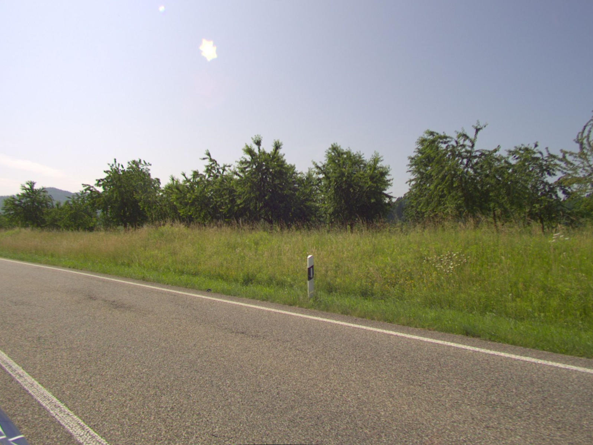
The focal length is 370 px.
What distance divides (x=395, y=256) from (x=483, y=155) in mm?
13917

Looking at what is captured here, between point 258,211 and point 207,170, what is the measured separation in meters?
7.82

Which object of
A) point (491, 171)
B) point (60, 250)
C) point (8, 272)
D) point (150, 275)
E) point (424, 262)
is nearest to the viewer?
point (424, 262)

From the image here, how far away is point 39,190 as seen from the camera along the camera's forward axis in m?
52.7

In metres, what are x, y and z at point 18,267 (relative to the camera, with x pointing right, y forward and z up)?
(-11.42, 14.65, -1.80)

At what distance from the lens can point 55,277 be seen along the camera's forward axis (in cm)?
1115

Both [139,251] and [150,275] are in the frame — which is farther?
[139,251]

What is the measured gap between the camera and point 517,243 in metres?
8.91

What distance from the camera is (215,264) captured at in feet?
40.4

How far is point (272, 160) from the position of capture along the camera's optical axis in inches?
1024

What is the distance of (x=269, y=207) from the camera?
81.9 feet

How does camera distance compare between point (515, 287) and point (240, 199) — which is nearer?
point (515, 287)

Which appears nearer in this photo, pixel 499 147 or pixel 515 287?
pixel 515 287

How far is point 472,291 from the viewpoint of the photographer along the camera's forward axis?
730cm

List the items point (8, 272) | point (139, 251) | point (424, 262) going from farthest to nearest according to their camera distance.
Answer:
point (139, 251), point (8, 272), point (424, 262)

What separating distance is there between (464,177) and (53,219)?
50631 mm

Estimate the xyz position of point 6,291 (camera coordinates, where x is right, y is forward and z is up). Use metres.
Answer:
(-7.08, 8.71, -1.63)

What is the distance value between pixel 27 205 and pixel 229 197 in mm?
41368

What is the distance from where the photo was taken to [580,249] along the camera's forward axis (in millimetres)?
8194

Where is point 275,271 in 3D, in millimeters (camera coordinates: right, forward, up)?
(-599, 10446, -1350)

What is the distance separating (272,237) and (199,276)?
3548mm

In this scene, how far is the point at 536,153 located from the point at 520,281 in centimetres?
2203

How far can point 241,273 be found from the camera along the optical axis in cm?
1100
